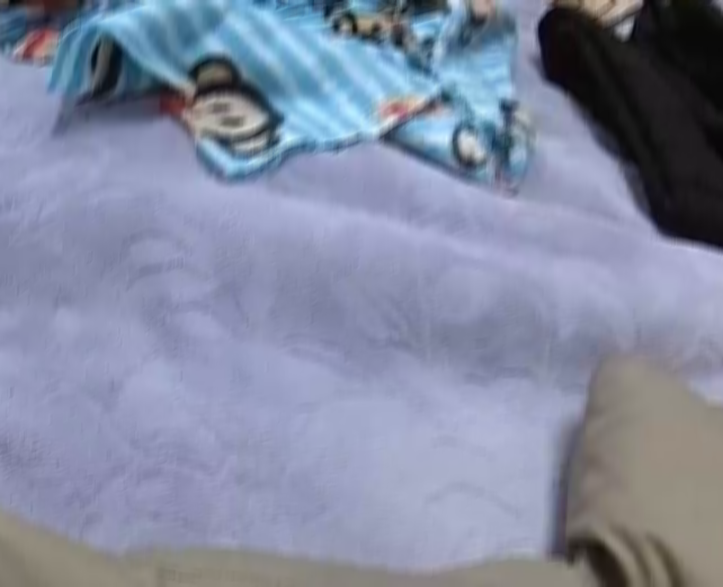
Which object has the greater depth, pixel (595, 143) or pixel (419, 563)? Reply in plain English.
Pixel (595, 143), it's more distant.
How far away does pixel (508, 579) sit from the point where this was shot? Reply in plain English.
I'd say 15 cm.
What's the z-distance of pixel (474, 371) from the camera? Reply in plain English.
About 25 cm.
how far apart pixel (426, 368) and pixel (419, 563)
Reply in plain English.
Estimated: 7 cm.
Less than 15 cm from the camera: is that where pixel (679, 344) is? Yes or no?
no
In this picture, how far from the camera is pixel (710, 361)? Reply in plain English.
It's about 27 cm away.
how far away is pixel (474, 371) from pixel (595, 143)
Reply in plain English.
Estimated: 22 cm.
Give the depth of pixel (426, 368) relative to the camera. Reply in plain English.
About 24 cm.
